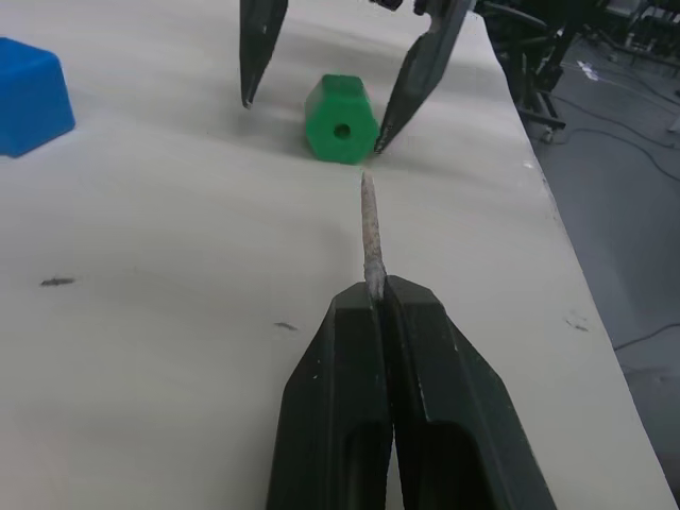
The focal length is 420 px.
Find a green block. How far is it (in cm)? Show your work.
Pixel: (340, 119)
Opposite edges: (341, 74), (341, 163)
Span in the image = 163 - 74 = 89 px
Physical span ~ 3.7 cm
Depth = focal length * physical span / span in the image = 420 * 3.7 / 89 = 17.5 cm
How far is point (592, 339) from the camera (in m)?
0.135
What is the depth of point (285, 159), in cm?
17.8
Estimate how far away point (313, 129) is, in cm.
17.0
